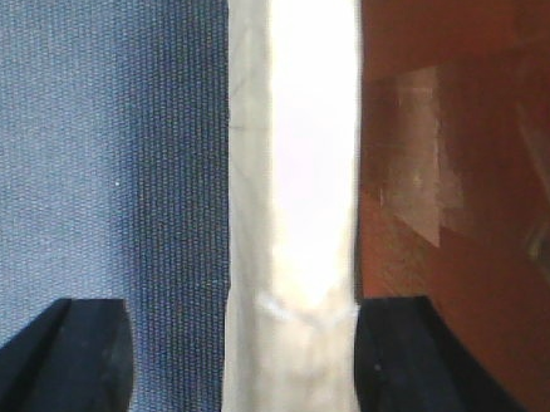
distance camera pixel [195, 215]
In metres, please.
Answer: Approx. 0.245 meters.
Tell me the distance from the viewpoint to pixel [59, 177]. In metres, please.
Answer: Approx. 0.240 meters.
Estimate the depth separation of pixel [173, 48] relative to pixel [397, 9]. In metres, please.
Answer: Approx. 0.053 meters.
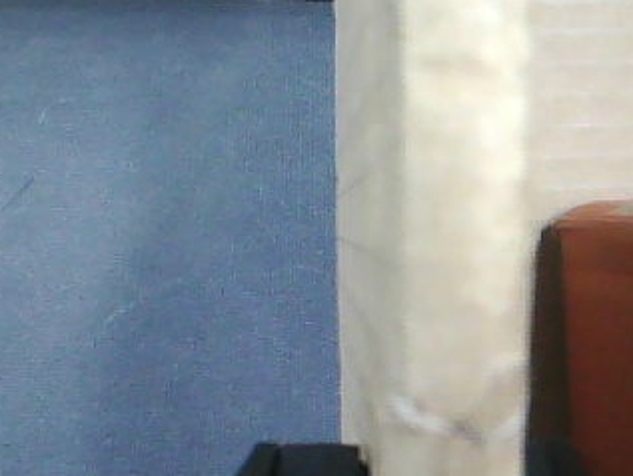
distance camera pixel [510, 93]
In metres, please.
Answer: Approx. 0.079 meters.
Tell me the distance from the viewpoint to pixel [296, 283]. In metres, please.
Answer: Approx. 0.570 meters.
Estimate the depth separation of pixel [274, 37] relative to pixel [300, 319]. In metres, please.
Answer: Approx. 0.142 meters.
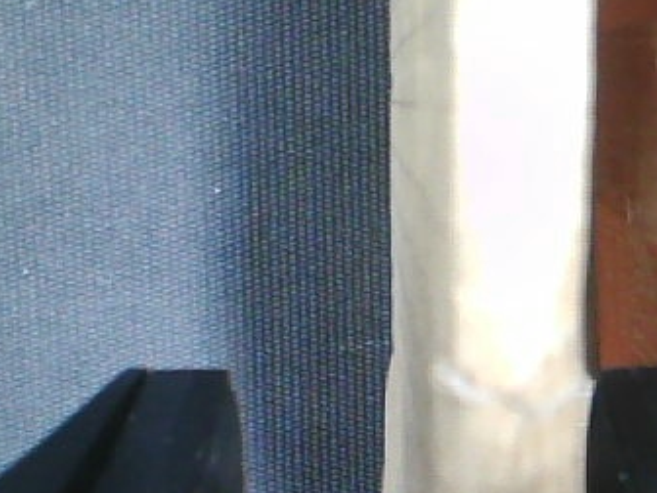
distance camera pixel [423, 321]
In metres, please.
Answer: Approx. 0.094 meters.
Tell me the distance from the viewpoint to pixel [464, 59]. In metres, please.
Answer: Approx. 0.086 meters.
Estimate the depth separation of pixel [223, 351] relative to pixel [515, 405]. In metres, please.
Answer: Approx. 0.165 meters.
